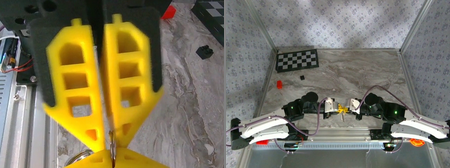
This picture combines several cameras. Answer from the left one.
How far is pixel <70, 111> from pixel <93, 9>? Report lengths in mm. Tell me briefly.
55 millimeters or so.
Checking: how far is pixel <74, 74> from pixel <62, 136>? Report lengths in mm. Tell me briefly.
Around 291 millimeters.
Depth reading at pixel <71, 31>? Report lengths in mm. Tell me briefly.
Depth: 84 millimeters.
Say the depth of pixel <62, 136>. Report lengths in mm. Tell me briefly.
Pixel <62, 136> sits about 350 millimeters away.
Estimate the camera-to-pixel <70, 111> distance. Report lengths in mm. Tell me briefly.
The depth is 88 millimeters.
